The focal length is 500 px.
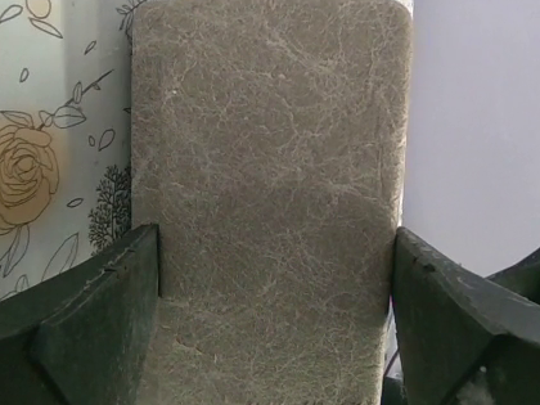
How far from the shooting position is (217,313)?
140mm

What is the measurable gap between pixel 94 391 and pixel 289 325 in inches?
2.31

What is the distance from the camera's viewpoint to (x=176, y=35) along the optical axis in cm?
12.7

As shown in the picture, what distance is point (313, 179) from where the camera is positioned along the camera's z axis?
0.430 ft

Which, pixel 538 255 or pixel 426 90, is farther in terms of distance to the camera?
pixel 426 90

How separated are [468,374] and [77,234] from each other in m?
0.113

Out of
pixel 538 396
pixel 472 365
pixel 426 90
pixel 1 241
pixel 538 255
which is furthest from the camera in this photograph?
pixel 426 90

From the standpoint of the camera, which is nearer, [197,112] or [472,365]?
[472,365]

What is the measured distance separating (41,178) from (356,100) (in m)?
0.086

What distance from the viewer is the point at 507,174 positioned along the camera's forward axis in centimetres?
76.8

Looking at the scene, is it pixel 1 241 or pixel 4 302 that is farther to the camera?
pixel 1 241

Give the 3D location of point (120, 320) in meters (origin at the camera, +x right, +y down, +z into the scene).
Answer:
(-0.032, 0.025, 0.109)

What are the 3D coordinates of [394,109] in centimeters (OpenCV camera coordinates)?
(3.2, -2.4, 12.7)

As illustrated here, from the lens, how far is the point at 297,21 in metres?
0.123

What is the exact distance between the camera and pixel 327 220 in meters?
0.133

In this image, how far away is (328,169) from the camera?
0.427 ft

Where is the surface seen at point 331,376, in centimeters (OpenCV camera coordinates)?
(1.7, 4.8, 14.2)

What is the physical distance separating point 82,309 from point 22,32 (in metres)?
0.075

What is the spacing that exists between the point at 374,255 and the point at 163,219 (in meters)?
0.057

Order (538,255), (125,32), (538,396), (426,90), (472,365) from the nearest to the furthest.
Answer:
(538,396), (472,365), (125,32), (538,255), (426,90)

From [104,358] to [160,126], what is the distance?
60mm

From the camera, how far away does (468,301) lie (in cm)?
8.9

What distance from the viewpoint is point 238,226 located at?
0.135 metres
